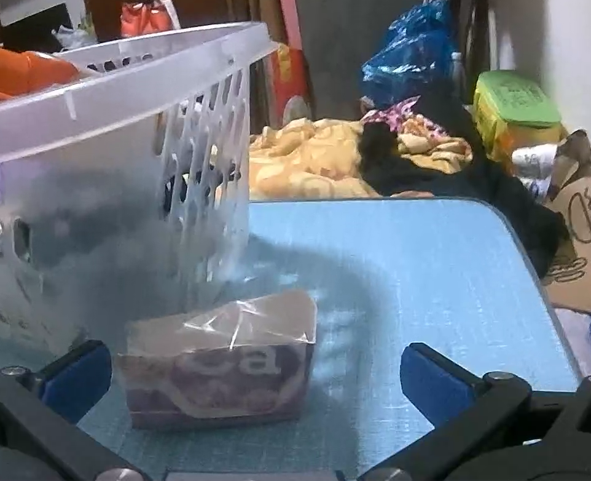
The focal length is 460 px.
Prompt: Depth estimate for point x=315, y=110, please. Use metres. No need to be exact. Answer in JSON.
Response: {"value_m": 2.59}

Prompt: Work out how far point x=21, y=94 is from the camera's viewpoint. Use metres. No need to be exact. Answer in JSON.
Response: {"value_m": 0.13}

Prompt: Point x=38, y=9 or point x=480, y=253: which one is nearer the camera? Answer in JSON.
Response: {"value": "point x=480, y=253"}

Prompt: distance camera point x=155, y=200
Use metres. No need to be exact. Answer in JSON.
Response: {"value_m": 0.16}

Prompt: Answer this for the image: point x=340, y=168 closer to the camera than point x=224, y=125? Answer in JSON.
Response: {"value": false}

